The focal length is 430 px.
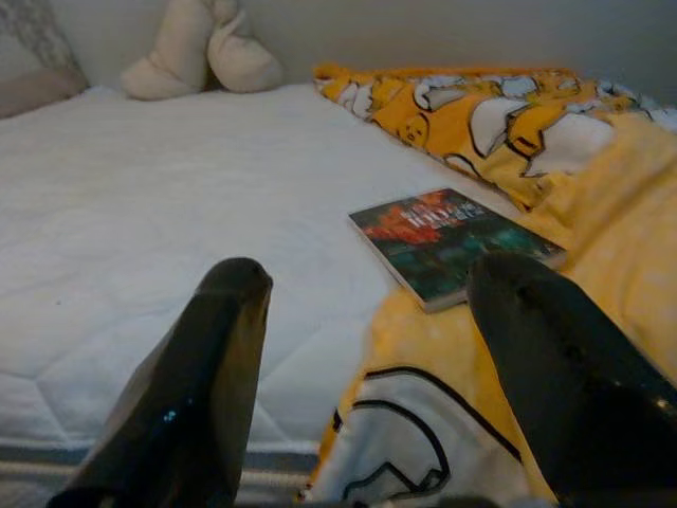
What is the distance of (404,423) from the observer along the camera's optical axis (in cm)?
31.3

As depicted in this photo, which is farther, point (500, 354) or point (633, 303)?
point (633, 303)

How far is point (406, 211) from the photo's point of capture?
1.703 ft

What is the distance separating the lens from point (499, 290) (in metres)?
0.089

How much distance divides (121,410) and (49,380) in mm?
392

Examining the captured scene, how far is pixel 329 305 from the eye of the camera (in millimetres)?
401

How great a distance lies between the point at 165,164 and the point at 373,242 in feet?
1.615

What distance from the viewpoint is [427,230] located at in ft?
1.531

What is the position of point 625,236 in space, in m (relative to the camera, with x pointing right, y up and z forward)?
(0.235, 0.013, 0.351)

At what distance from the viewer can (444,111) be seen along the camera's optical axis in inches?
27.78

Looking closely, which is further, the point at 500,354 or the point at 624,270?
the point at 624,270

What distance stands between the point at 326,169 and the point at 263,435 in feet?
1.514

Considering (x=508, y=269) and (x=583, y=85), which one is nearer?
(x=508, y=269)

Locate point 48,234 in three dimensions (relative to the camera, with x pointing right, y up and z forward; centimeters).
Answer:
(-37.7, 2.3, 56.2)

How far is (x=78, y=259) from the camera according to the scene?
0.503 meters

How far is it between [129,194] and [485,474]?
611mm

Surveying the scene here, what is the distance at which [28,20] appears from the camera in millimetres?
1299

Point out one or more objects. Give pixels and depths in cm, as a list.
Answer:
- dark book (455, 240): 43.5 cm
